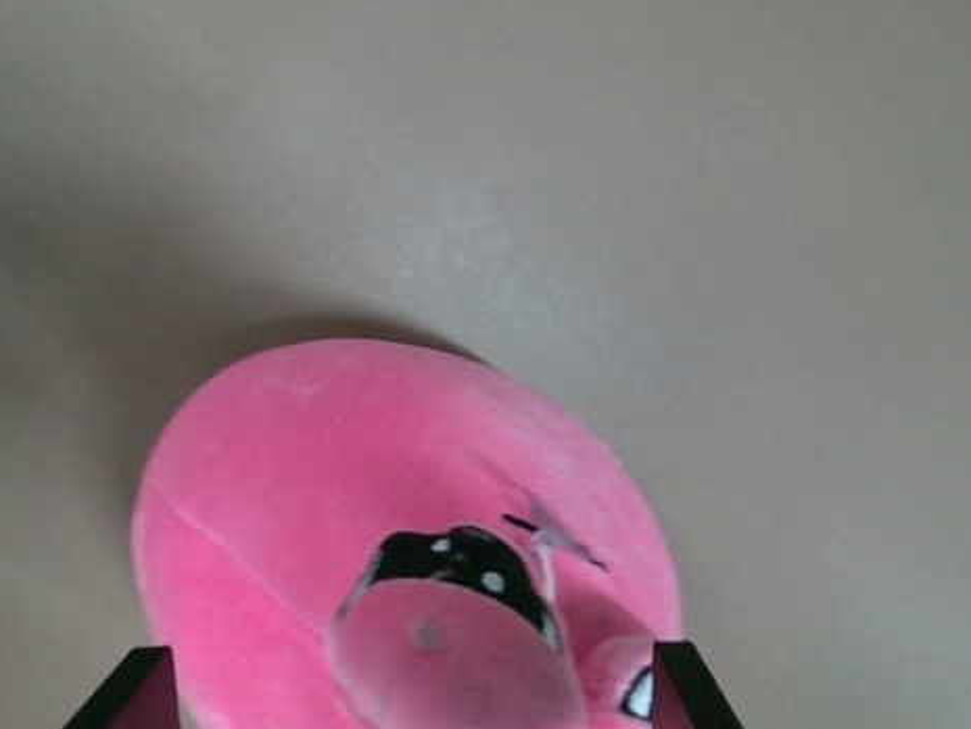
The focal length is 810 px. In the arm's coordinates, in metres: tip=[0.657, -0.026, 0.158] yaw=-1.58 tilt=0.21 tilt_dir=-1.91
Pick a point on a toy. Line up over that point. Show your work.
Toy: pixel (410, 581)
Going straight down, the gripper lands at: (415, 658)
Gap right in the picture: about 0.001 m
Gap up in the picture: about 0.015 m
Picture right, in the arm's axes = (cos(yaw), sin(yaw)) = (cos(-1.58), sin(-1.58)) = (-0.009, -1.000)
Picture up, in the arm's axes = (-sin(yaw), cos(yaw)) = (1.000, -0.009)
Move = gap right * picture right + gap up * picture up = 0.001 * (-0.009, -1.000) + 0.015 * (1.000, -0.009) = (0.015, -0.001) m
Goal = tip + move = (0.657, -0.026) + (0.015, -0.001) = (0.672, -0.027) m
Length of the move = sqrt(0.015^2 + (-0.001)^2) = 0.015 m
Already lined up (within 0.02 m)? 0.015 < 0.02, so yes
